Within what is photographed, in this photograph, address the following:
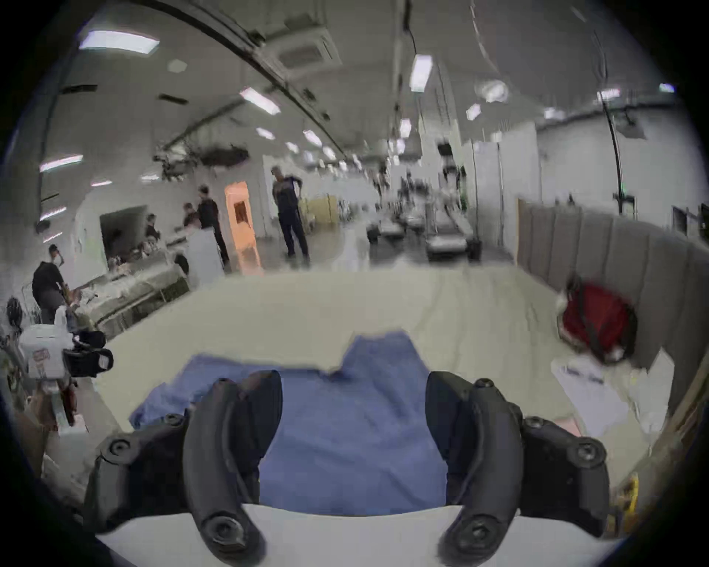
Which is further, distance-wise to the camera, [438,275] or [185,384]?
[438,275]

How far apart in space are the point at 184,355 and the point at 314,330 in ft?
1.492

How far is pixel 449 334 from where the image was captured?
0.529 m

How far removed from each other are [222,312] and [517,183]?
3426 mm

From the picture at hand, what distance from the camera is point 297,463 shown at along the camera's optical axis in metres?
0.242

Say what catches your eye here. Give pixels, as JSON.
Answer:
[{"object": "red bag", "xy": [595, 325]}, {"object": "headboard", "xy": [613, 245]}]

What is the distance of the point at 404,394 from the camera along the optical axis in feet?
1.147

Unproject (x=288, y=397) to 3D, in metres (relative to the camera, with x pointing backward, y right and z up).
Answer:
(-0.379, -0.137, -0.234)

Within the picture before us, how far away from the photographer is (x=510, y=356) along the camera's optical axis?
397 millimetres

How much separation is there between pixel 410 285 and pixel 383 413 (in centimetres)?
62.7

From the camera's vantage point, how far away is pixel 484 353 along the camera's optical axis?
0.430 m

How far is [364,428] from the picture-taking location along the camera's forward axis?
302 millimetres

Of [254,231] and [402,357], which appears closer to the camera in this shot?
[402,357]

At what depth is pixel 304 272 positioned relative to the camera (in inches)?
48.29

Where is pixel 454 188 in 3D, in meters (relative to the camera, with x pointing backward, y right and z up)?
(-2.102, 1.161, 1.111)

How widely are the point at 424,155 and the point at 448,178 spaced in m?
3.873

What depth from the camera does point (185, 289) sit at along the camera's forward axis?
5.974ft

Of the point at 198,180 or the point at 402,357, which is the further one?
the point at 198,180
